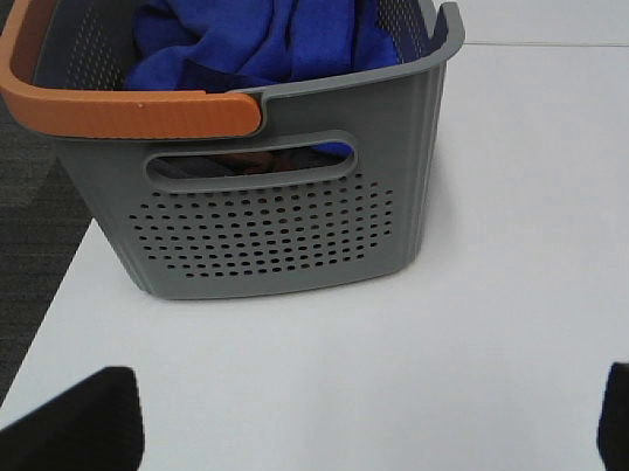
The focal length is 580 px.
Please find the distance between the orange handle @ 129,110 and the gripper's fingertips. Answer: 23.3 cm
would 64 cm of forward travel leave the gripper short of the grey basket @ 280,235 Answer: no
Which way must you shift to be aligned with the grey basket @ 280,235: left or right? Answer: left
